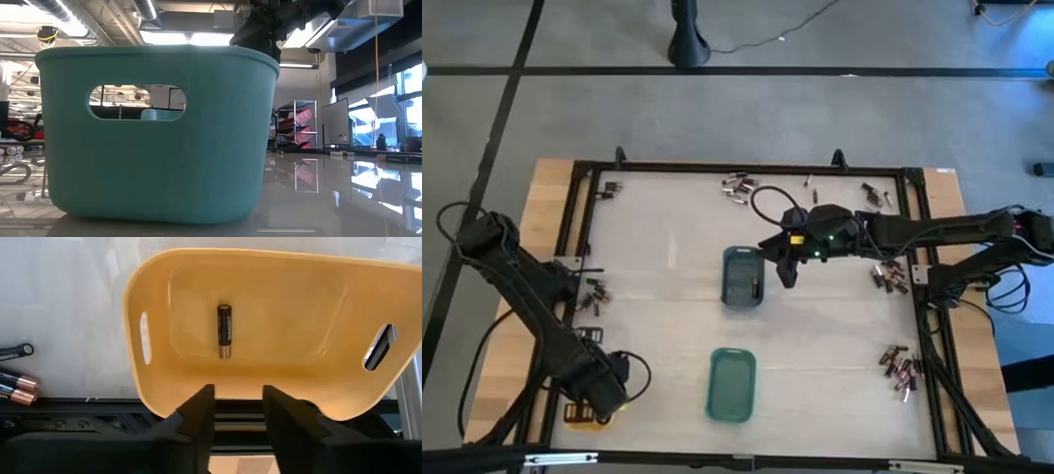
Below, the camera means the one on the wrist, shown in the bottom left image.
Question: Current distance from fingertips to the battery at [224, 332]? Report lengths in metres. Round it.
Answer: 0.07 meters.

